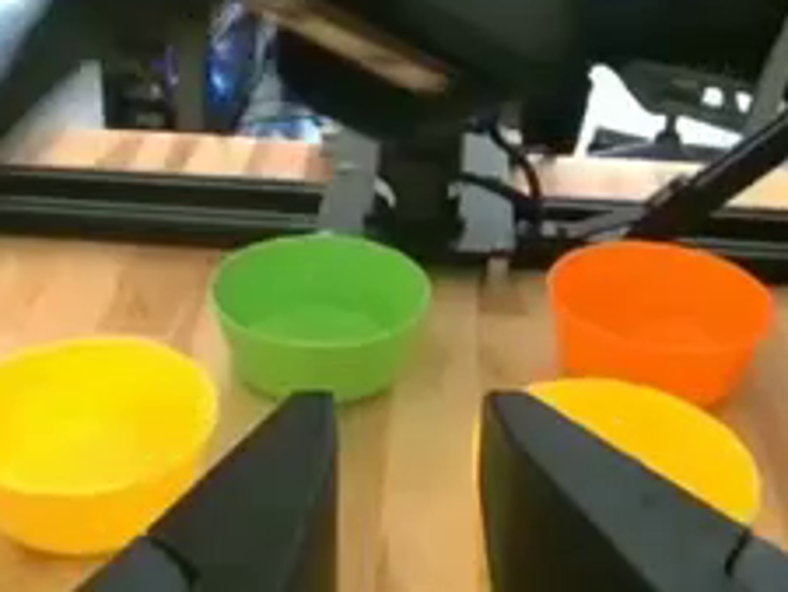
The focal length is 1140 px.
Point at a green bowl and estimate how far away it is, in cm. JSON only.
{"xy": [316, 296], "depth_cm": 66.5}
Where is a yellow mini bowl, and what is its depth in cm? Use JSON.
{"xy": [82, 418], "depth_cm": 55.9}
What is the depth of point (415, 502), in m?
0.531
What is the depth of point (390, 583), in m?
0.486
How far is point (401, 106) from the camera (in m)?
0.232
